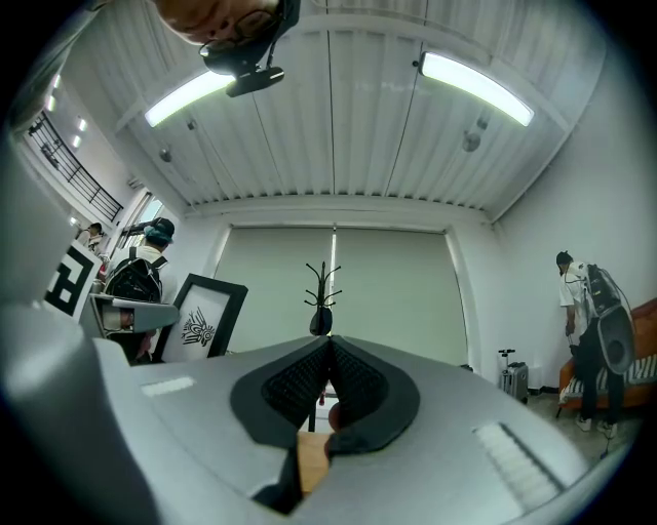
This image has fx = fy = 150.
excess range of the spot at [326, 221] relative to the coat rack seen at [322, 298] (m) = 0.91
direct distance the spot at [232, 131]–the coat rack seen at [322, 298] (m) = 2.03
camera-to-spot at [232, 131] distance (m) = 1.26
